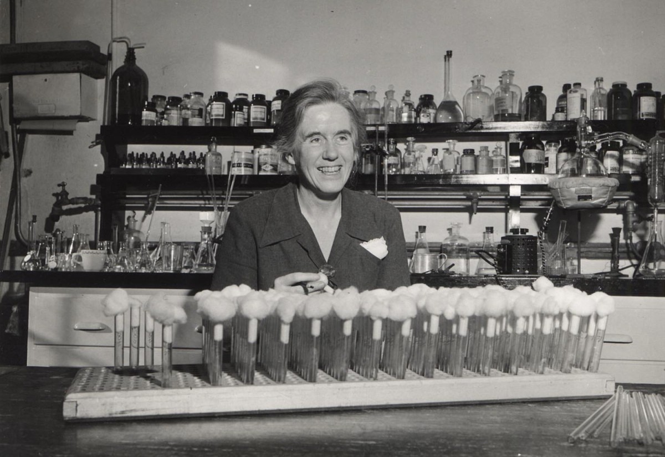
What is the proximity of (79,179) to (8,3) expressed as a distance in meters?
1.11

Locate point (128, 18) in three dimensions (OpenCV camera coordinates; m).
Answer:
(-1.15, -1.18, 3.47)

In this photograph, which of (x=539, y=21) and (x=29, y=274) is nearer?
(x=29, y=274)

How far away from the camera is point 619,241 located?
3143 mm

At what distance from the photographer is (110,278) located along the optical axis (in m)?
2.64

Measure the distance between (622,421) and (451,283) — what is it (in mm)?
1660

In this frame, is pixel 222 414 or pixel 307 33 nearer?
pixel 222 414

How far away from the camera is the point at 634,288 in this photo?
8.12 feet

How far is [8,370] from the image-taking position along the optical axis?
1.29 metres

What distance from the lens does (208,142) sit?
3.35 m

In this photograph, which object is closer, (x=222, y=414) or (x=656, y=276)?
(x=222, y=414)

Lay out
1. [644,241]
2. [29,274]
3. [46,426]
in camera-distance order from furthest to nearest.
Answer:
[644,241] → [29,274] → [46,426]

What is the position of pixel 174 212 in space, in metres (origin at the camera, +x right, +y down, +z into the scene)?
(-0.87, -0.09, 3.40)

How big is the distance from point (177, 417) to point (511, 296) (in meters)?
0.60

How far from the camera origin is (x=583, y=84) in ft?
10.5

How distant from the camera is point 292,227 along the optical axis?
6.01 feet

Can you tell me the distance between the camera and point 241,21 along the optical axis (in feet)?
11.2

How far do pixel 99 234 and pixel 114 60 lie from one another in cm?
98

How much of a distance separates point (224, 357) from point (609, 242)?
2212 mm

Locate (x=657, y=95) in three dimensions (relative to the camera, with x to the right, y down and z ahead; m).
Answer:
(1.59, -0.65, 3.01)

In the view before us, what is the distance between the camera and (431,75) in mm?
3303

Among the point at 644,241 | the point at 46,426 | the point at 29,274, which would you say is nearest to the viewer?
the point at 46,426

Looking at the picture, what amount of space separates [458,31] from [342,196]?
178 cm
